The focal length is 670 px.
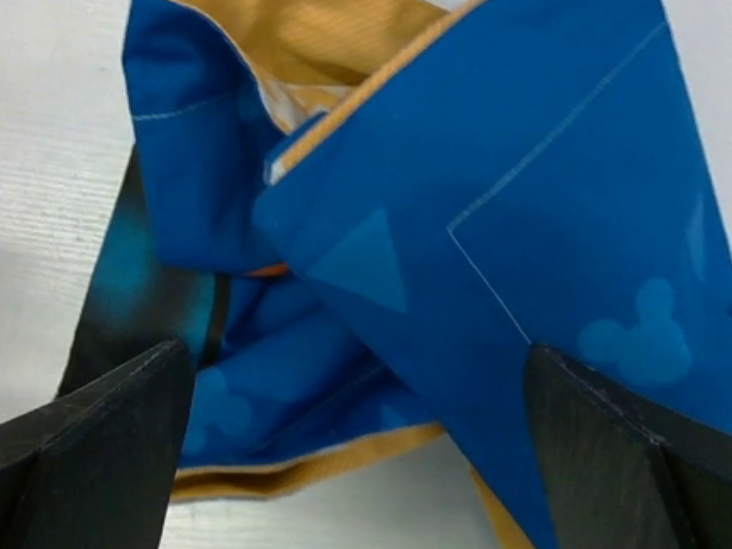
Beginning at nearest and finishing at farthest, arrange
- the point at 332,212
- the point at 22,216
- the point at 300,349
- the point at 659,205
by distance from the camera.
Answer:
the point at 332,212 → the point at 659,205 → the point at 300,349 → the point at 22,216

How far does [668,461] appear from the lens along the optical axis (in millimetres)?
82

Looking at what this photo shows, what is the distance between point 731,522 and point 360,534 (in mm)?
257

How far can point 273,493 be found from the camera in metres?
0.224

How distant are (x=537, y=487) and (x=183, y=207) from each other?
6.08 inches

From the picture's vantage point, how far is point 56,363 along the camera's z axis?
288 millimetres

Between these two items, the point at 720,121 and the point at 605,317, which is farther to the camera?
the point at 720,121

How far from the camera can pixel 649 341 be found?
21.2 centimetres

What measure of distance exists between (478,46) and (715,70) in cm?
19.1

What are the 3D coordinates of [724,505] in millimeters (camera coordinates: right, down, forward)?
(36, 23, 67)

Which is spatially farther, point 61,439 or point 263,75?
point 263,75

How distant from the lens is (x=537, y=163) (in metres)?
0.206

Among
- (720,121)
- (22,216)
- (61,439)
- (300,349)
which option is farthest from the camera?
(720,121)

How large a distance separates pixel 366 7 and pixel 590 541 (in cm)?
17.8

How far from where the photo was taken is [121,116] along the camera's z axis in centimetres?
29.4

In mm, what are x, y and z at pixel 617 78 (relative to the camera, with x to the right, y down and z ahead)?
(83, -65, 220)

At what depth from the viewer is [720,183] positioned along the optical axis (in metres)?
0.329

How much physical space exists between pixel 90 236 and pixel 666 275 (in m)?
0.231

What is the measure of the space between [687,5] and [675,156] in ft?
0.484

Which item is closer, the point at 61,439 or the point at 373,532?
the point at 61,439

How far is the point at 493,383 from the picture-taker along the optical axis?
222mm

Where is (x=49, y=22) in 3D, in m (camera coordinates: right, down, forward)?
(-0.141, -0.112, 0.291)

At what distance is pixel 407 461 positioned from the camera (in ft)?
1.002
